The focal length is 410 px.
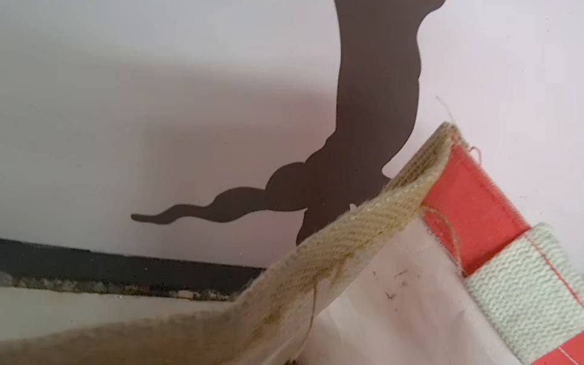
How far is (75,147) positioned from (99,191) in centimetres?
3.7

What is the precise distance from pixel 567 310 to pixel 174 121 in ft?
0.75

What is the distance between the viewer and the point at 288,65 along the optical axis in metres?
0.24

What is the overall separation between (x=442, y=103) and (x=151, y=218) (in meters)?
0.22

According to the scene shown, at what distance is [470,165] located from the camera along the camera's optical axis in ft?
0.48

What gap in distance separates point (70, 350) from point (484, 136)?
26.7 cm

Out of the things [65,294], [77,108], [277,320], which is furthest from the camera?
[65,294]

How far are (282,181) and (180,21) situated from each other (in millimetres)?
119

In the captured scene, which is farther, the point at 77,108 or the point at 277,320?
the point at 77,108

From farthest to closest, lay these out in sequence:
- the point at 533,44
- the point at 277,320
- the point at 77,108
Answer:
1. the point at 77,108
2. the point at 533,44
3. the point at 277,320

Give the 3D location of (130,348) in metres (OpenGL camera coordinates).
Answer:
(-0.031, -0.032, -0.088)

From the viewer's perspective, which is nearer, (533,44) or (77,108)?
(533,44)

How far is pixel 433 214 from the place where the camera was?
15.9 centimetres

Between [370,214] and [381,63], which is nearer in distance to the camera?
[370,214]

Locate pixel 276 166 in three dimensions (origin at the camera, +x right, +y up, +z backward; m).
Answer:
(-0.007, 0.009, -0.299)

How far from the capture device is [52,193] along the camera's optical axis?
0.31 m

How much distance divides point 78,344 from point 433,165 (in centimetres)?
11.0

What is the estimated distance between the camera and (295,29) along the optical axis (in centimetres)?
22.4

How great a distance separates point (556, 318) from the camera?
12.9 cm

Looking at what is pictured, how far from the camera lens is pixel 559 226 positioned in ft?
1.19

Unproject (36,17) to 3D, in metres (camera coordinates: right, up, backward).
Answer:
(-0.108, 0.066, -0.227)

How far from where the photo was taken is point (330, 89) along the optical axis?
251 millimetres

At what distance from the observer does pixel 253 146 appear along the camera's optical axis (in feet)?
0.93
